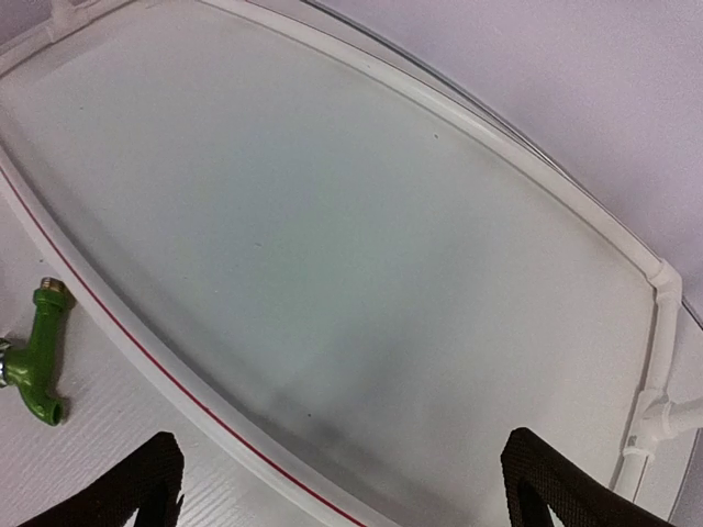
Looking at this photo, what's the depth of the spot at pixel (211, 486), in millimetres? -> 206 mm.
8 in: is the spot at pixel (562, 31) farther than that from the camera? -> Yep.
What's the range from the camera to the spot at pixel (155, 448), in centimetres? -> 8.1 cm.
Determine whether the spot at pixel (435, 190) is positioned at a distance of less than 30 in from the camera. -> Yep.
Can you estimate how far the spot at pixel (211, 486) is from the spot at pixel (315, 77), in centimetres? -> 41.5 cm.
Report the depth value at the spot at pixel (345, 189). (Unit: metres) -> 0.332 m.
